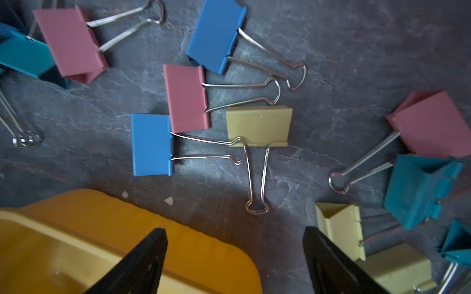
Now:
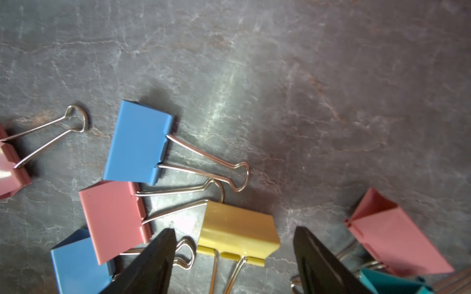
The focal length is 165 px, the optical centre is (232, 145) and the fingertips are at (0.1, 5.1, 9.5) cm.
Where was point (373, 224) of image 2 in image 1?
[415, 113]
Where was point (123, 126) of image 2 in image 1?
[206, 14]
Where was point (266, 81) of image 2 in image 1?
out of view
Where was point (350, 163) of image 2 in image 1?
[398, 68]
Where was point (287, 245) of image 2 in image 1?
[329, 142]
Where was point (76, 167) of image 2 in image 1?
[148, 60]
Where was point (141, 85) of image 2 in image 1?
out of view
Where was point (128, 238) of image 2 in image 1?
[195, 122]
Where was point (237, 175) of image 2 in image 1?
[294, 74]
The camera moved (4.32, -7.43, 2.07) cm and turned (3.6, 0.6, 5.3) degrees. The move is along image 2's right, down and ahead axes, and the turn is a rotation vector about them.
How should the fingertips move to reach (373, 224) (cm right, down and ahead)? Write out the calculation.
Same point in image 1: (415, 113)
Lens distortion: small
Without the rotation = (415, 113) rotated by (-3.6, -0.6, -5.3) degrees = (406, 108)
Parallax in y = 108 - 224 = -116 px
Pixels from centre = 108 - 145 = -37 px
Depth = (focal length * move down - pixels from centre * move ahead) / parallax = (165 * (-7.43) - (-37) * 2.07) / (-116) = (-1225.95 - (-76.59)) / (-116) = -1149.36 / (-116) = 9.9 cm
Right of the camera ≈ 8.5 cm
Down from the camera ≈ 4.4 cm
Offset = (right, down, depth) - fingertips = (8.5, 4.4, 9.9) - (0.1, 5.1, 9.5) = (8.4, -0.7, 0.4) cm
Is that point where the fingertips would close? no
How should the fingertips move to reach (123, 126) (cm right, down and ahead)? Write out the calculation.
Same point in image 1: (206, 14)
Lens distortion: small, but non-square pixels can throw off triangulation
Estimated depth ≈ 10.9 cm
Right of the camera = (x - centre x) * depth / focal length = (123 - 232) * 10.9 / 165 = -7.2 cm
Down from the camera = (y - centre y) * depth / focal length = (126 - 145) * 10.9 / 165 = -1.3 cm
Offset = (right, down, depth) - fingertips = (-7.2, -1.3, 10.9) - (0.1, 5.1, 9.5) = (-7.3, -6.4, 1.4) cm
Is that point where the fingertips would close? no
